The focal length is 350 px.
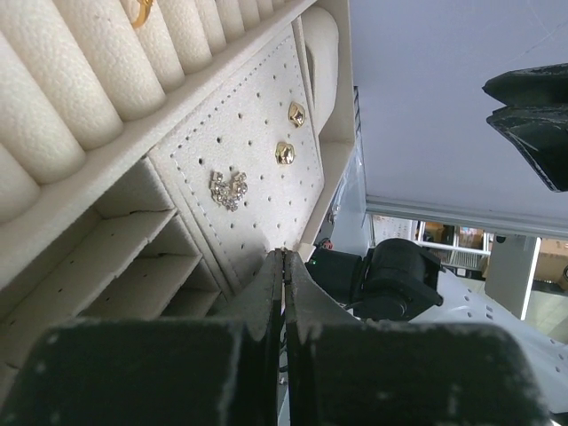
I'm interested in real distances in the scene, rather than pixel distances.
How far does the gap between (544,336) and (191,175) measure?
44.1 centimetres

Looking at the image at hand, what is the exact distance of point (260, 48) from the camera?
5.06 inches

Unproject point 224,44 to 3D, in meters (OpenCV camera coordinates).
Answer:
(-0.022, -0.061, 0.123)

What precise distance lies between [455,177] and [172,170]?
675 millimetres

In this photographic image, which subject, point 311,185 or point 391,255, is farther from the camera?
point 391,255

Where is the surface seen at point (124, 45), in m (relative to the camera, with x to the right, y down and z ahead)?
(-0.039, -0.041, 0.083)

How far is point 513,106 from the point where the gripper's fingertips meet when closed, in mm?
138

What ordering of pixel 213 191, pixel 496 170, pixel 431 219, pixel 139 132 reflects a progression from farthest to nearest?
pixel 431 219
pixel 496 170
pixel 213 191
pixel 139 132

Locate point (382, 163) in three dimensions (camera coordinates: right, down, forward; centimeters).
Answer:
(19.2, -10.5, 70.1)

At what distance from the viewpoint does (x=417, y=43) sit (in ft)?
1.589

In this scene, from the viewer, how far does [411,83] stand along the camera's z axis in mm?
537

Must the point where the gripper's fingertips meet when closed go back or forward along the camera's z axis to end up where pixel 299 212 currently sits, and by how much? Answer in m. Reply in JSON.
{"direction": "forward", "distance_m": 0.038}

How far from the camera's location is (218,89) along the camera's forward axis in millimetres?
114

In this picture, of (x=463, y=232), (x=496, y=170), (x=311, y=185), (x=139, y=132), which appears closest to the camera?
(x=139, y=132)

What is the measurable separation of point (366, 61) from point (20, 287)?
1.784 feet

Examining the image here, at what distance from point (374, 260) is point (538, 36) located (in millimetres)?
350

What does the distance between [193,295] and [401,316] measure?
30.0 cm

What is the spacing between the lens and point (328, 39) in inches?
7.35

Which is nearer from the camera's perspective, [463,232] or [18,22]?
[18,22]

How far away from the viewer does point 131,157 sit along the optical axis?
82 mm

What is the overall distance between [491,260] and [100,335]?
3.969 ft

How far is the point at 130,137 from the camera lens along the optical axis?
0.280 feet

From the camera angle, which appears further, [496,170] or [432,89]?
[496,170]

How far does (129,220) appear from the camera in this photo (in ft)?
0.338

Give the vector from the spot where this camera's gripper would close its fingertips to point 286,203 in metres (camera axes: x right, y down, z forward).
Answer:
(0.001, -0.024, 0.021)

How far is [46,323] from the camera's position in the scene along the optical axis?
0.077m

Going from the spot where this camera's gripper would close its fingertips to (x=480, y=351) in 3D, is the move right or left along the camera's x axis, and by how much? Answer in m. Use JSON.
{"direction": "right", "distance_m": 0.020}
